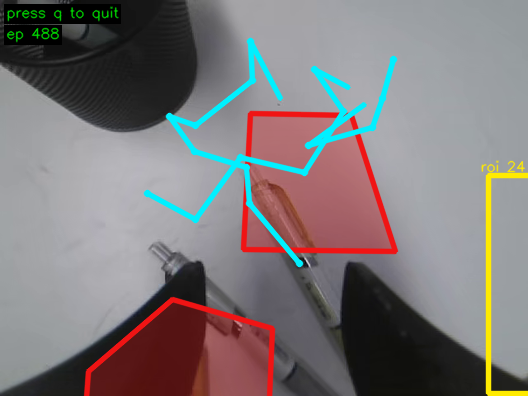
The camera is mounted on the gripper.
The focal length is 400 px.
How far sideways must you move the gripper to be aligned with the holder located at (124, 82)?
5.5 centimeters left.
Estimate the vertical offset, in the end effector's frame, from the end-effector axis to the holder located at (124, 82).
5.3 centimeters up.
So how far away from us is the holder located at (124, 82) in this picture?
15.2 centimeters.
